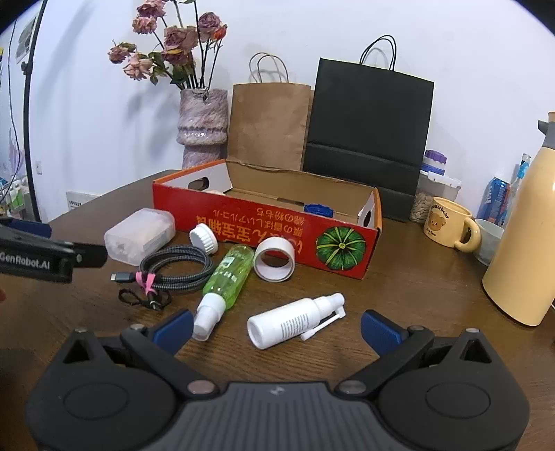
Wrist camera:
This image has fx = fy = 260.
If a function returns true when its first argument is nearer the camera, does `check(the white spray bottle at x=295, y=321, the yellow mug)` return true?
A. no
B. yes
Answer: B. yes
If a curtain were drawn across the photo starting from the left edge, would the yellow mug be hidden before the centre is?
A. yes
B. no
Answer: B. no
If the yellow mug is ranked as more distant from the camera than the white spray bottle at x=295, y=321, is that ranking correct or wrong?
A. correct
B. wrong
Answer: A. correct
If something were placed exactly halfway between the white cap at x=204, y=237 and the white spray bottle at x=295, y=321, would it appear to the right of the white cap at x=204, y=237?
A. no
B. yes
Answer: B. yes
If the arm must approach the yellow mug from the side without crossing over the tape roll in the image, should it come from the right or left?
A. left
B. right
Answer: B. right
If you scanned the image starting at its left edge, which would you reach last, the white cap at x=204, y=237 or the white spray bottle at x=295, y=321?
A. the white cap
B. the white spray bottle
Answer: B. the white spray bottle
